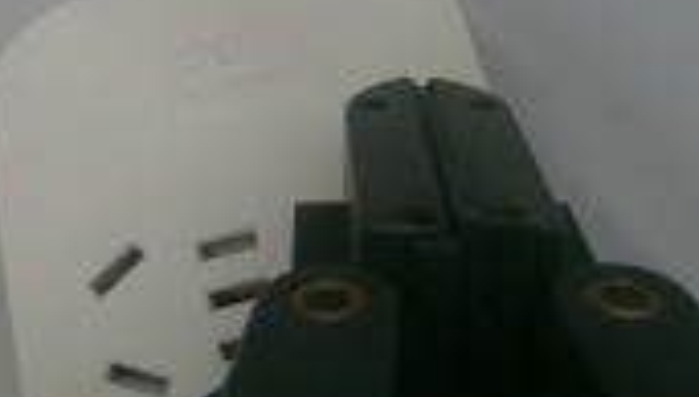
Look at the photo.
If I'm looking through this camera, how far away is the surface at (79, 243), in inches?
4.4 in.
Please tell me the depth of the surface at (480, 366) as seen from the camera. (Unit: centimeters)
7.8 cm.
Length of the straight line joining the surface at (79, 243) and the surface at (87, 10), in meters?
0.032 m.
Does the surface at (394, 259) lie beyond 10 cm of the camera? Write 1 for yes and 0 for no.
0
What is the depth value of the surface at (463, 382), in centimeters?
7.8 cm.
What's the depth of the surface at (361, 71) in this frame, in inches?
4.6 in.
